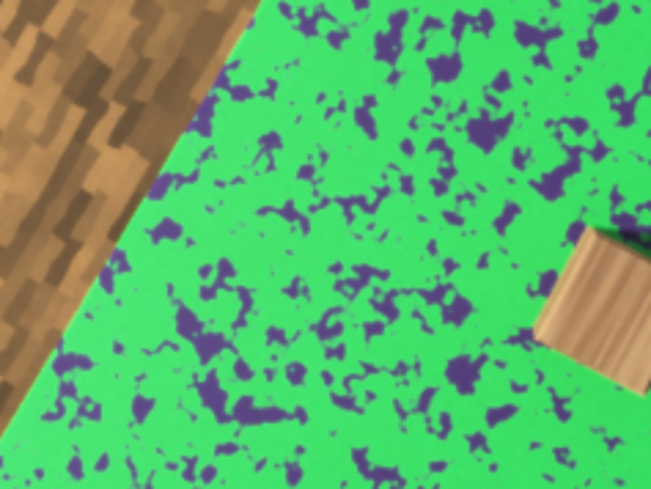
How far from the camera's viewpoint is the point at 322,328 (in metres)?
0.424

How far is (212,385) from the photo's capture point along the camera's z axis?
430 millimetres

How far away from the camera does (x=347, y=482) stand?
42.5 centimetres

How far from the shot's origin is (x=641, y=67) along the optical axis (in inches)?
16.03

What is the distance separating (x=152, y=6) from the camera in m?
1.129

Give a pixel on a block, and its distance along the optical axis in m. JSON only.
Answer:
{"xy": [616, 311], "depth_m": 0.375}

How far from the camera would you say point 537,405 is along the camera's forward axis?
0.416 m
